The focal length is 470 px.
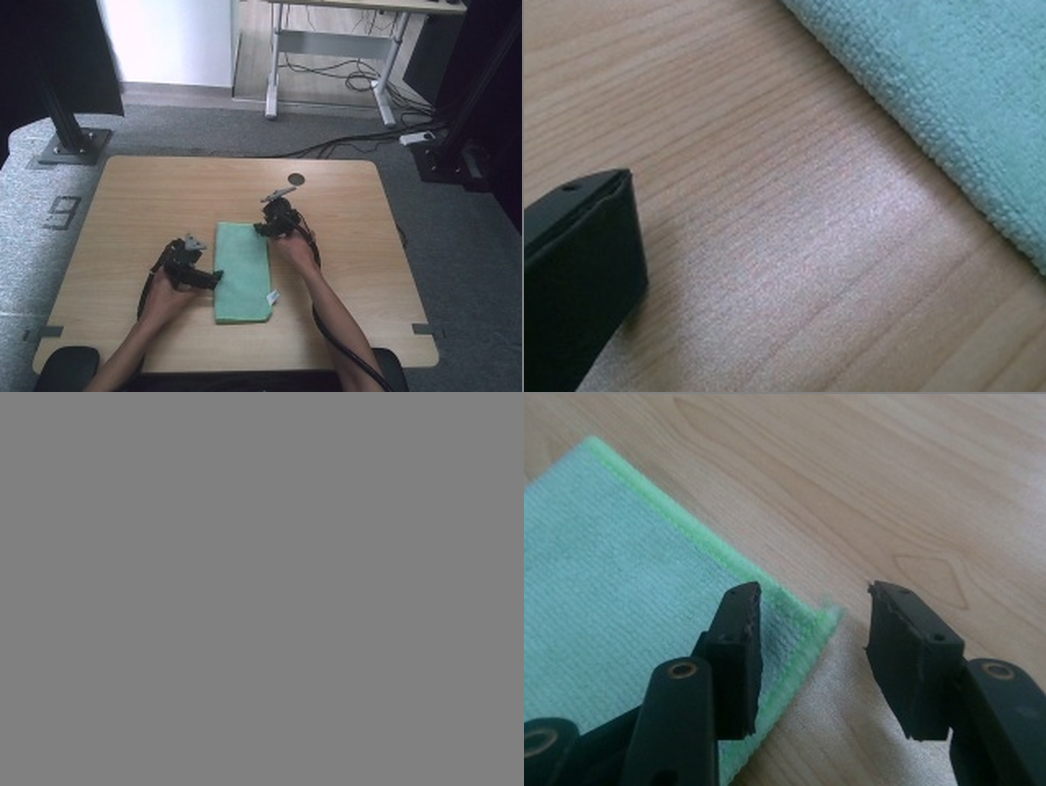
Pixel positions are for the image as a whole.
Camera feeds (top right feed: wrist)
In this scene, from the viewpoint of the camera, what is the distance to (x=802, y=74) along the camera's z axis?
11.6cm

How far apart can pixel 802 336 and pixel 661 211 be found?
1.59 inches

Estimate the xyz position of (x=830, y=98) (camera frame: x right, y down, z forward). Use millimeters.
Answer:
(11, -23, 113)

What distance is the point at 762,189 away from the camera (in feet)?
0.34

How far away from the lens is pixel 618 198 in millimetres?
80

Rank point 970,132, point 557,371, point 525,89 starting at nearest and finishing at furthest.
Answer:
point 557,371
point 970,132
point 525,89

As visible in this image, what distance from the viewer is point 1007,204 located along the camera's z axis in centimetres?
8.5

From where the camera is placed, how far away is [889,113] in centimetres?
10.5

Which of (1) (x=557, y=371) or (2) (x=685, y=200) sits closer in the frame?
(1) (x=557, y=371)

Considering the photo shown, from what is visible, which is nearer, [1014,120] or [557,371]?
[557,371]

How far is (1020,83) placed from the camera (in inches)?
3.75

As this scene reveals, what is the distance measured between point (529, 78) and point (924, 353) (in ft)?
0.36

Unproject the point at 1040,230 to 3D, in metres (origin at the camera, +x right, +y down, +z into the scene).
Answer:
(0.048, 0.006, 0.082)

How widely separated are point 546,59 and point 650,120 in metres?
0.03

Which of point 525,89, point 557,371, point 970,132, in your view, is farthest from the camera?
point 525,89

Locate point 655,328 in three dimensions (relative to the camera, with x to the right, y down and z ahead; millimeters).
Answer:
(-25, 26, 95)

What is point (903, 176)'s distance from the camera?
103mm

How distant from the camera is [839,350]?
0.09m

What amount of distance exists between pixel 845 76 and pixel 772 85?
0.02 meters

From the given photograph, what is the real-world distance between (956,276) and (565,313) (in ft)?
0.23

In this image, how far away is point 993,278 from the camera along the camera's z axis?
92 mm

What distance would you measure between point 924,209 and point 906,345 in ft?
0.10
